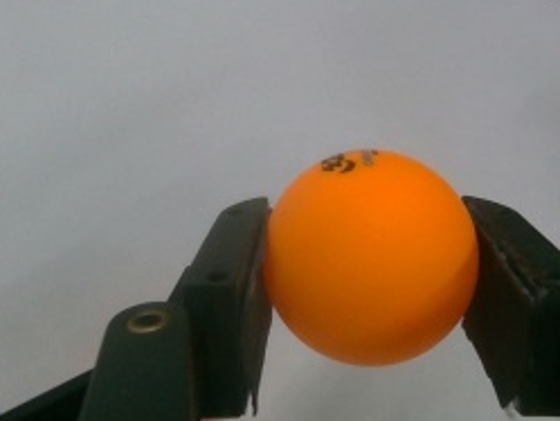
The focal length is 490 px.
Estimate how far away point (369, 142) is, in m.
0.27
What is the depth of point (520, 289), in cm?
6.8
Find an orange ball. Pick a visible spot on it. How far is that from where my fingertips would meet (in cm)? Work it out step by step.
Where the fingertips would meet: at (359, 239), depth ≈ 11.4 cm
Orange ball: at (372, 257), depth ≈ 6.6 cm
Ahead = object depth - fingertip depth = 6.6 - 11.4 = -4.8 cm
Right of the fingertips ≈ -0.2 cm
Down from the fingertips ≈ -0.1 cm
Straight-line distance = sqrt(ahead^2 + right^2 + down^2) = sqrt((-4.8)^2 + (-0.2)^2 + (-0.1)^2) = 4.8 cm
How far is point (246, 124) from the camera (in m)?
0.26
